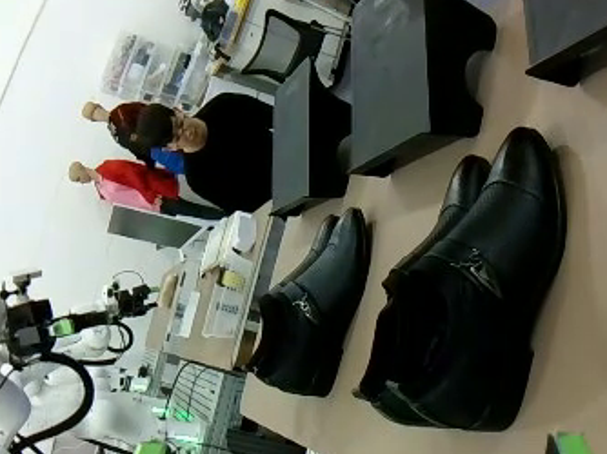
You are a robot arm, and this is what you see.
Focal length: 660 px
**Question:** I want to know how far point x=409, y=182 is from the camera. Use centimeters. Roughly is fine. Number only.
**Answer:** 85

**Question:** I want to know how far point x=146, y=73 is from the camera. Use centimeters. Roughly is fine. Number only.
**Answer:** 558

**Question:** I want to know how far point x=586, y=242 is from the camera. Use centimeters. Roughly is fine. Number only.
**Answer:** 48

**Question:** I want to know how far point x=551, y=327 is from the camera. Use centimeters. Roughly is fine. Number only.
**Answer:** 49

**Question:** I want to know how far point x=584, y=75 is from the camera. Use centimeters. Roughly is fine. Number only.
**Answer:** 55

**Question:** I want to know how far point x=318, y=280 is from the camera. Use centimeters. Roughly is fine. Number only.
**Answer:** 88

